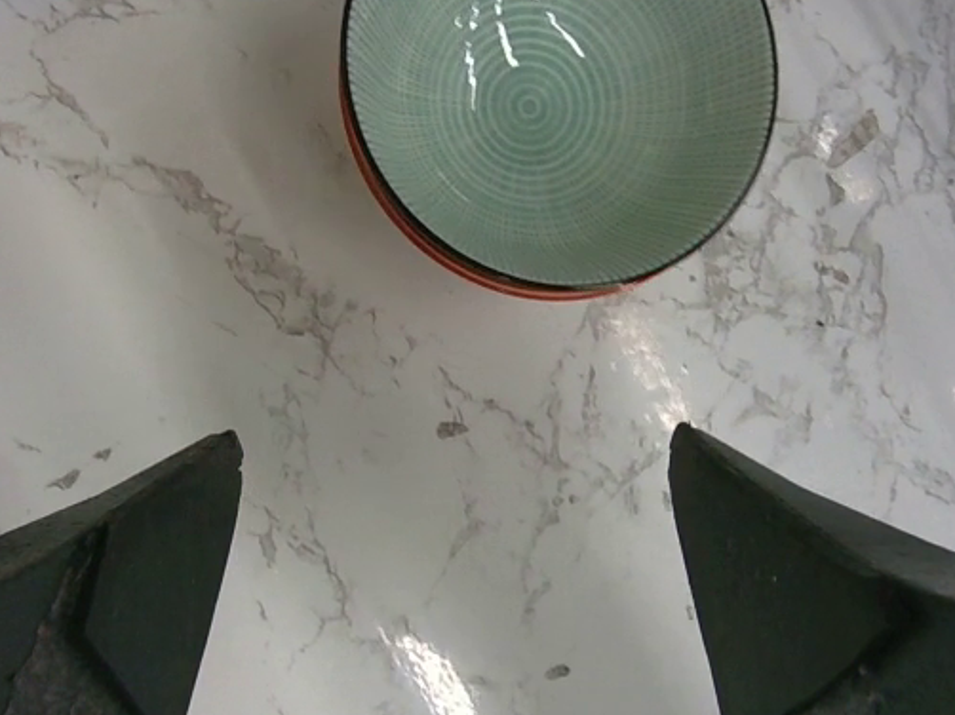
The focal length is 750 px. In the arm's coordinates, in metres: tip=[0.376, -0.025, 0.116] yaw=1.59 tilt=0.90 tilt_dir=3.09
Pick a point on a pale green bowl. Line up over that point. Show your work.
Pale green bowl: pixel (560, 77)
Where the gripper would land: (433, 415)
Offset right in the image ≈ 0.038 m
Offset up in the image ≈ 0.105 m
Image right, in the arm's axes = (cos(yaw), sin(yaw)) = (cos(1.59), sin(1.59)) = (-0.019, 1.000)
Image up, in the arm's axes = (-sin(yaw), cos(yaw)) = (-1.000, -0.019)
Move = offset right × image right + offset up × image up = 0.038 × (-0.019, 1.000) + 0.105 × (-1.000, -0.019) = (-0.106, 0.036) m
New position = tip + move = (0.376, -0.025) + (-0.106, 0.036) = (0.270, 0.011) m
Distance to move = √((-0.106)² + 0.036²) = 0.112 m
Lined up to begin with (within 0.02 m)? 0.112 ≥ 0.02, so no
